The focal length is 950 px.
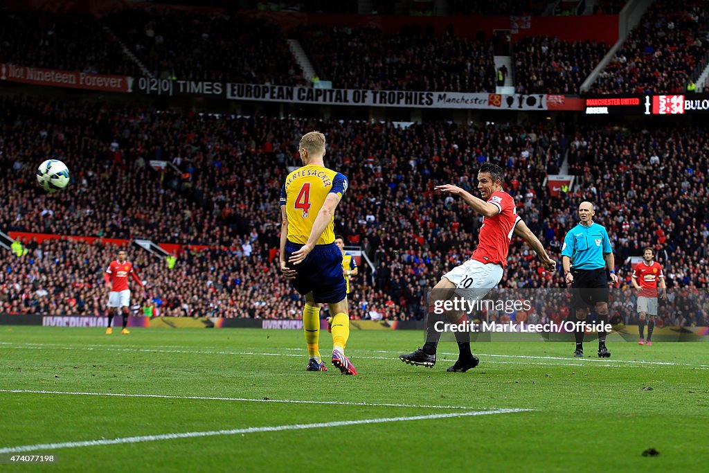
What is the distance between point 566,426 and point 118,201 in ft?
117

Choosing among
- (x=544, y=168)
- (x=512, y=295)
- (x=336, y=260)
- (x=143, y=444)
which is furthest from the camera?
(x=544, y=168)

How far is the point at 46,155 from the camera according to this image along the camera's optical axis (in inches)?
1622

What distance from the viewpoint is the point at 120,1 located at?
50.6m

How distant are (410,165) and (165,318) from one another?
16168mm

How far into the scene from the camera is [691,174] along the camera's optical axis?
4409cm

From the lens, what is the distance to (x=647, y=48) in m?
50.3

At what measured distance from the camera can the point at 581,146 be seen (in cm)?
4778

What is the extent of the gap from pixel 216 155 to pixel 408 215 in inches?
390

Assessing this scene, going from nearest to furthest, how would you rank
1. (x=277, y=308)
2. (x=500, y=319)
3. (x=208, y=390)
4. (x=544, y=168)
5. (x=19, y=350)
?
(x=208, y=390) < (x=19, y=350) < (x=500, y=319) < (x=277, y=308) < (x=544, y=168)

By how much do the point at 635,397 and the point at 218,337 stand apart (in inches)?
656

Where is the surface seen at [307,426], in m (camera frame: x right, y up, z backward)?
(-0.30, -1.23, -6.14)

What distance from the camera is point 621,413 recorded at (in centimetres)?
705

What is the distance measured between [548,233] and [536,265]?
2.74 m

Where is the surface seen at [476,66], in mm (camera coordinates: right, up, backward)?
(6575, 9164, -51000)

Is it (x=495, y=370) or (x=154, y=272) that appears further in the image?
(x=154, y=272)

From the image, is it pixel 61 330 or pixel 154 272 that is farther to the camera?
pixel 154 272

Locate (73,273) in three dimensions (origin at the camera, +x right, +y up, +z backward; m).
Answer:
(-10.46, -1.39, -35.31)

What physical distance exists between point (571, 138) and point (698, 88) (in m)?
6.63

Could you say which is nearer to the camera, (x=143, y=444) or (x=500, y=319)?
(x=143, y=444)

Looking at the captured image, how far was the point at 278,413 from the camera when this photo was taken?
685cm

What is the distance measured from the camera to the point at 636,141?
48281 millimetres

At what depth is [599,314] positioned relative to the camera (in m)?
15.7
